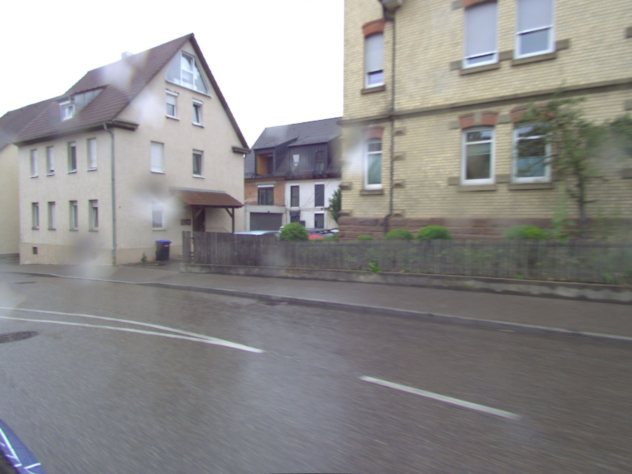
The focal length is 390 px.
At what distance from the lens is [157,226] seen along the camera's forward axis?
21371mm

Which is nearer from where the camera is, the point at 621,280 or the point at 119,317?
the point at 621,280

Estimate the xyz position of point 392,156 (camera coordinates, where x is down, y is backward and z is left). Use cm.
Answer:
(-229, -1150, -224)

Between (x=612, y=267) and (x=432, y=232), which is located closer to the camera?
(x=612, y=267)

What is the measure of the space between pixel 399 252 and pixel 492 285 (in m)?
2.40

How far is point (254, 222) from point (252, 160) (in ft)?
32.3

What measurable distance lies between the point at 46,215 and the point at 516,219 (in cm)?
2383

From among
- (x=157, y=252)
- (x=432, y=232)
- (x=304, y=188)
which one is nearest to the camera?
(x=432, y=232)

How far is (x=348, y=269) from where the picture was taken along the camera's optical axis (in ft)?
34.4

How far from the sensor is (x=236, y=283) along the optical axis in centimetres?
1175

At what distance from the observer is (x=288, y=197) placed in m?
36.6

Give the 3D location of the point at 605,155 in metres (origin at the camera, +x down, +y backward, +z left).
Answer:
(-1.71, -8.53, -6.24)

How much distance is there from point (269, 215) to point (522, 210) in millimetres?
27080

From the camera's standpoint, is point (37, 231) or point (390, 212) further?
point (37, 231)

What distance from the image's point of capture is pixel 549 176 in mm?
9622

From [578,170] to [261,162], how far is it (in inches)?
1296

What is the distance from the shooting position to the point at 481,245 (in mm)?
8304

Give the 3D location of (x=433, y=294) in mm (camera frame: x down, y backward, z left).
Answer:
(1254, -8848, -2640)

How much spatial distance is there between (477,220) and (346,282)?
3781 mm

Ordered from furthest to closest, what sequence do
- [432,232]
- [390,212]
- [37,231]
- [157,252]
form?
[37,231], [157,252], [390,212], [432,232]

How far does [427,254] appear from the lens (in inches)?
358

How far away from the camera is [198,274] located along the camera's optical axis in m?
14.4

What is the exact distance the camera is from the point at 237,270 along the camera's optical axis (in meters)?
13.1
